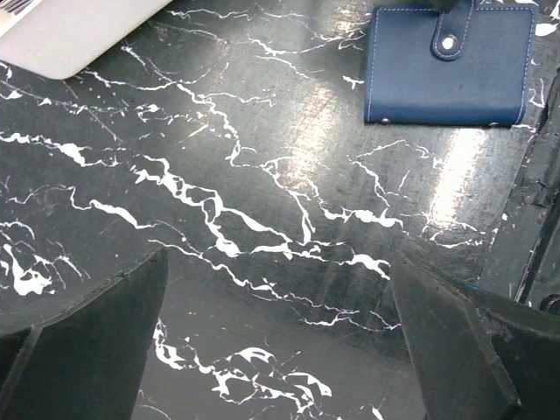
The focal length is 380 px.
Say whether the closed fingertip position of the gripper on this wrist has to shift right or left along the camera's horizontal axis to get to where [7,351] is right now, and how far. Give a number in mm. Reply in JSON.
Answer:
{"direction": "left", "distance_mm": 46}

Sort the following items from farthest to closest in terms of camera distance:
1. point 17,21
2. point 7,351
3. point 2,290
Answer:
point 2,290, point 17,21, point 7,351

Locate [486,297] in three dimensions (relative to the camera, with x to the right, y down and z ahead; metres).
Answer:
(0.052, 0.022, 0.093)

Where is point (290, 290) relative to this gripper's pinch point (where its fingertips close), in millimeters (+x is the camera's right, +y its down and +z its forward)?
(10, 43, 146)

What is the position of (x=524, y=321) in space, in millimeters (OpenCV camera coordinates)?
(51, 23, 77)

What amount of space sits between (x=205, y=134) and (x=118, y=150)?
0.079 meters

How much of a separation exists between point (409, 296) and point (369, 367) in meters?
0.181

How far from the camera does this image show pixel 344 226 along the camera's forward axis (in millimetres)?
287

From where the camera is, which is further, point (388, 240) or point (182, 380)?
point (182, 380)

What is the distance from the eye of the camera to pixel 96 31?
295 mm

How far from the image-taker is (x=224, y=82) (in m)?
0.303

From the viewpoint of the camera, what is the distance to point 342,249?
0.943 feet

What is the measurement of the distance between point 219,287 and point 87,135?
0.575 ft

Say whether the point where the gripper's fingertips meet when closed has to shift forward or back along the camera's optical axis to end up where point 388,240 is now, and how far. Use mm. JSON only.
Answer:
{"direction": "forward", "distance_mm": 131}

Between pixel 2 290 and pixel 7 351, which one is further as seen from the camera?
pixel 2 290

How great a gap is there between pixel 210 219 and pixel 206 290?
58 millimetres

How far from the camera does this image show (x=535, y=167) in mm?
263

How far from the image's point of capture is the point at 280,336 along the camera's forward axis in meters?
0.298

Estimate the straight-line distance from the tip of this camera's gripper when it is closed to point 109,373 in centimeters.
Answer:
7.0

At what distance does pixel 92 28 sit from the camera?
11.38 inches

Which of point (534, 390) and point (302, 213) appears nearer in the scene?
point (534, 390)

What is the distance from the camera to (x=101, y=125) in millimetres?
325

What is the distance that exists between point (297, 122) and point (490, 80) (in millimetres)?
137

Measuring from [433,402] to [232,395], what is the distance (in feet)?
0.773

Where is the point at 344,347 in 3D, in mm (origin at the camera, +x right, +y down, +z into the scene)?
(49, 106, 288)

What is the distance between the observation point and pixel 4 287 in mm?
347

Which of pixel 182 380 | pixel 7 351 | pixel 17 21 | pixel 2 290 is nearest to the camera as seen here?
pixel 7 351
